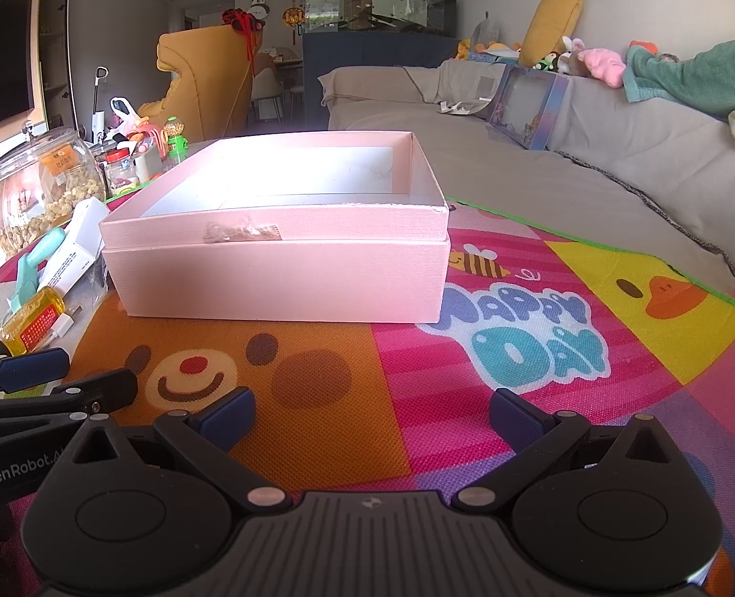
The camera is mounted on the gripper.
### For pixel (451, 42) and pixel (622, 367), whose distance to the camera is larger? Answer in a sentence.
That would be pixel (451, 42).

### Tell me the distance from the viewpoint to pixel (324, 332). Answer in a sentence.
It's about 19 cm away.

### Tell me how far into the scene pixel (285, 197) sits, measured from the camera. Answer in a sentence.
It's 34 cm away.

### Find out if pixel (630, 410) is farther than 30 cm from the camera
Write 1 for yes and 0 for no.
0

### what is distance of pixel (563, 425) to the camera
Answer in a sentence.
The camera is 8 cm from pixel (563, 425).

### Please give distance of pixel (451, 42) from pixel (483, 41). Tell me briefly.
Roughly 46 cm in a straight line.

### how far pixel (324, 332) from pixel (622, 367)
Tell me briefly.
Roughly 19 cm.

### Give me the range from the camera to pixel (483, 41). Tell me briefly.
Roughly 144 cm.

